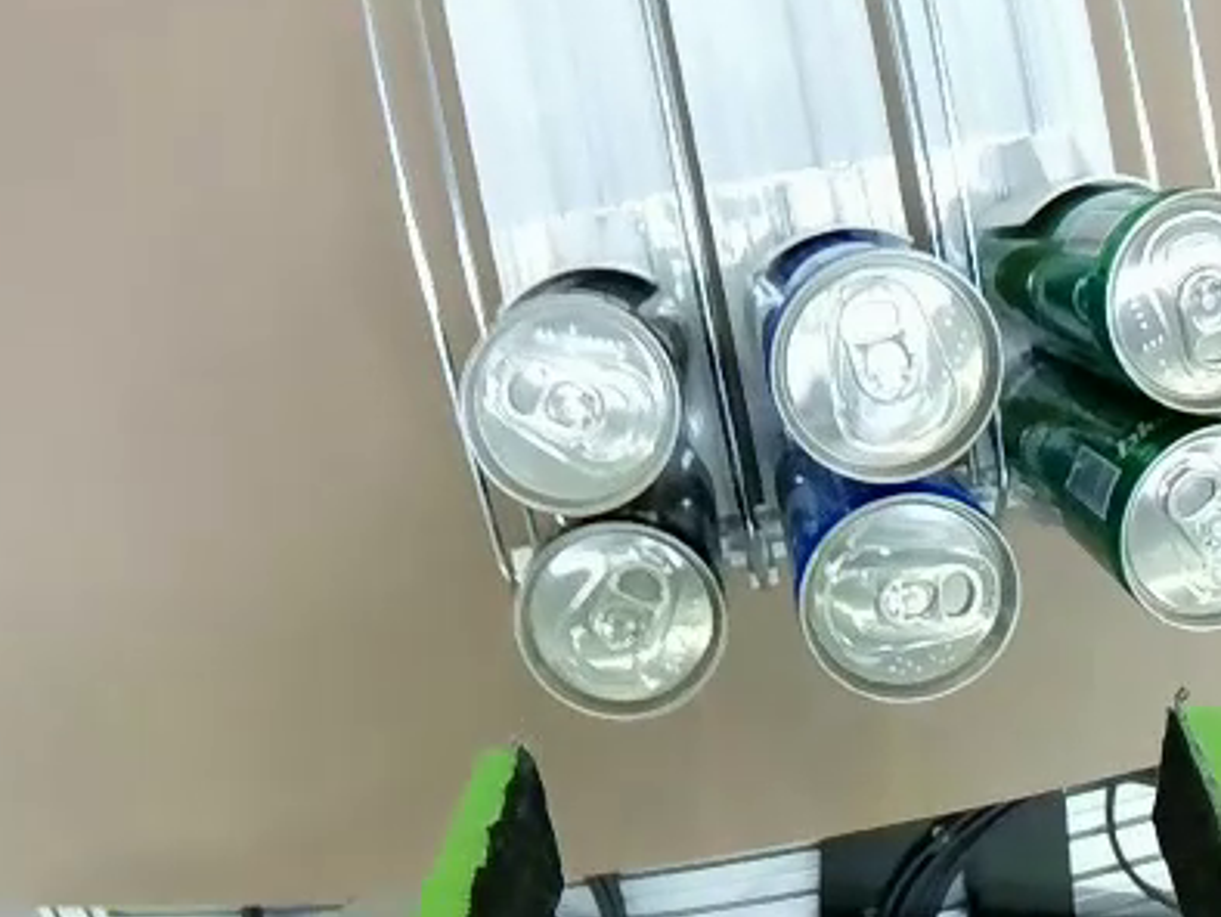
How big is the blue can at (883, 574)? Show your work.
Physical size ≈ 5.2 cm
Edges: (794, 574), (1018, 574)
Size in pixels = 1018 − 794 = 224 px
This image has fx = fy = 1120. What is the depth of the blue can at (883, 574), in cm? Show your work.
Depth = focal length × physical size / size in pixels = 1120 × 5.2 / 224 = 26.0 cm
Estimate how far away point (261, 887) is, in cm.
42.1
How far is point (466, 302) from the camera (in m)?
0.374
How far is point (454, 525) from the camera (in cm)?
39.1
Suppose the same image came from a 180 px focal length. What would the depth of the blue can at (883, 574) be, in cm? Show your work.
Depth = focal length × physical size / size in pixels = 180 × 5.2 / 224 = 4.2 cm
